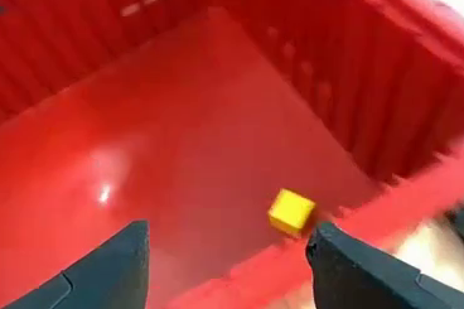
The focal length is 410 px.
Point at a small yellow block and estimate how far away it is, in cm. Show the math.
Pixel: (291, 209)
Endpoints: (273, 204), (306, 220)
Apparent span = √((306 − 273)² + (220 − 204)²) = 37 px
True span ≈ 3.1 cm
Distance from the camera = focal length × true span ÷ apparent span = 410 × 3.1 ÷ 37 = 34.4 cm
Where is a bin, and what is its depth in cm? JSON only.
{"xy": [196, 77], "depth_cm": 47.2}
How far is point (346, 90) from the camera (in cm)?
33.8
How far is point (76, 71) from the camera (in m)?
0.499
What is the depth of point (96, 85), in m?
0.501
